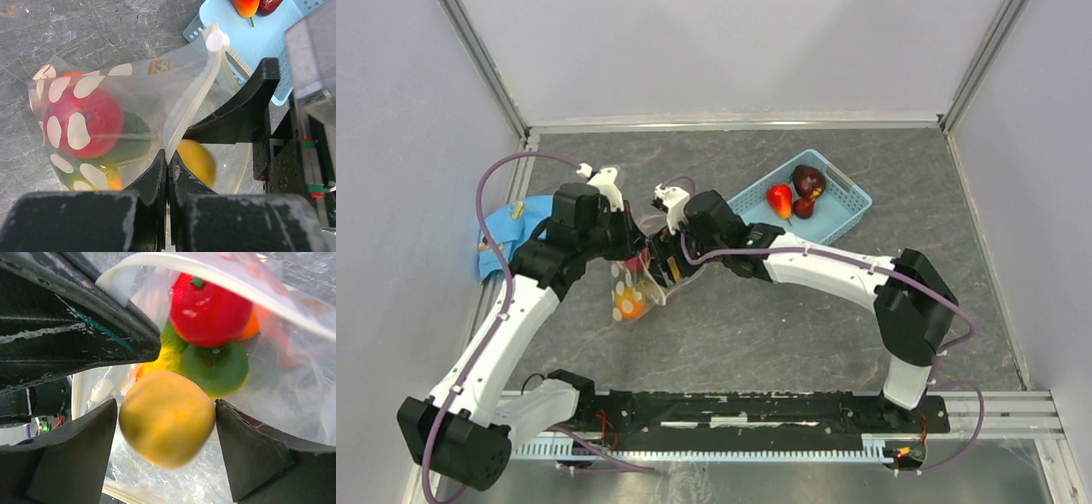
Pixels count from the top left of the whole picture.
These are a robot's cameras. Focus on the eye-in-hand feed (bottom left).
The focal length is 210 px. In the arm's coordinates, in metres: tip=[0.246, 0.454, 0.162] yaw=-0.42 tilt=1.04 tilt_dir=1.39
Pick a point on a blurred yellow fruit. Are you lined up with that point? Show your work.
Blurred yellow fruit: pixel (167, 417)
Spot straight below the gripper: (165, 401)
Gap right in the picture ≈ 0.016 m
Gap up in the picture ≈ -0.008 m
Picture right, in the arm's axes = (cos(yaw), sin(yaw)) = (cos(-0.42), sin(-0.42)) = (0.913, -0.408)
Picture up, in the arm's axes = (-sin(yaw), cos(yaw)) = (0.408, 0.913)
Move = gap right × picture right + gap up × picture up = 0.016 × (0.913, -0.408) + (-0.008) × (0.408, 0.913) = (0.011, -0.014) m
New position = tip + move = (0.246, 0.454) + (0.011, -0.014) = (0.257, 0.440) m
Length of the move = √(0.011² + (-0.014)²) = 0.018 m
Lined up (within 0.02 m)? 0.018 < 0.02, so yes
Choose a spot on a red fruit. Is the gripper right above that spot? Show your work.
Red fruit: pixel (207, 310)
Spot straight below the gripper: (165, 401)
Gap right in the picture ≈ 0.028 m
Gap up in the picture ≈ 0.072 m
Picture right, in the arm's axes = (cos(yaw), sin(yaw)) = (cos(-0.42), sin(-0.42)) = (0.913, -0.408)
Picture up, in the arm's axes = (-sin(yaw), cos(yaw)) = (0.408, 0.913)
Move = gap right × picture right + gap up × picture up = 0.028 × (0.913, -0.408) + 0.072 × (0.408, 0.913) = (0.055, 0.054) m
New position = tip + move = (0.246, 0.454) + (0.055, 0.054) = (0.301, 0.508) m
Length of the move = √(0.055² + 0.054²) = 0.077 m
Lined up (within 0.02 m)? 0.077 ≥ 0.02, so no
